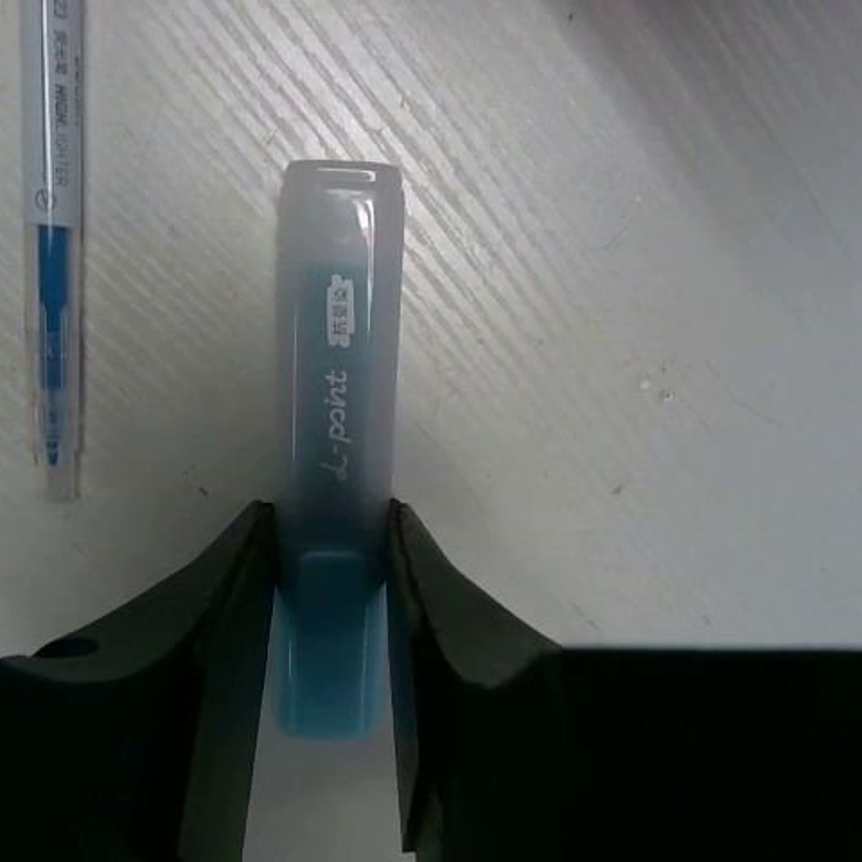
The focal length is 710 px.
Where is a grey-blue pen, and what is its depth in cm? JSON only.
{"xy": [343, 207], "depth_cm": 13.0}
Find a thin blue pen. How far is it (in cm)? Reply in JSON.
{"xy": [56, 58], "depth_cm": 12.6}
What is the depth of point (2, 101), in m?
0.130
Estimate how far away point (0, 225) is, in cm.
13.4
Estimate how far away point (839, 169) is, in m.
0.147
